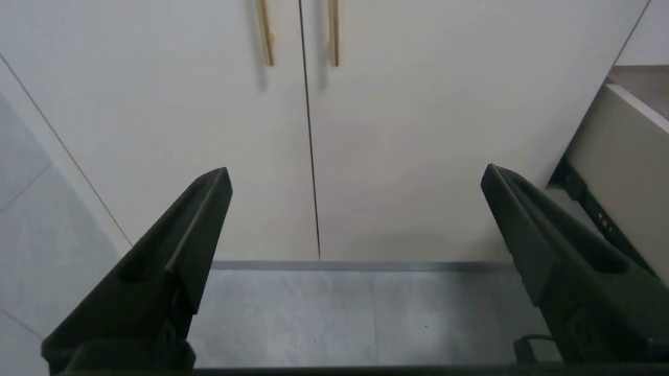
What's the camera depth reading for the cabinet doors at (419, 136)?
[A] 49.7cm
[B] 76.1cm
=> [A] 49.7cm
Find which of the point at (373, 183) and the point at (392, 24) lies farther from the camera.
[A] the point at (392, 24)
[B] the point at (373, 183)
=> [B] the point at (373, 183)
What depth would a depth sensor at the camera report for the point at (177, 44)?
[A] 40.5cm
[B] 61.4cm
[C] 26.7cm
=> [A] 40.5cm
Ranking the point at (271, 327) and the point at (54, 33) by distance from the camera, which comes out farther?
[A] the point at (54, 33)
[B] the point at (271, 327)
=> [B] the point at (271, 327)
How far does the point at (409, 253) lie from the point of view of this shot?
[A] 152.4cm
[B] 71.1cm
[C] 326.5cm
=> [B] 71.1cm
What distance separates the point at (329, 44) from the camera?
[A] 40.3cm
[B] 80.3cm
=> [A] 40.3cm
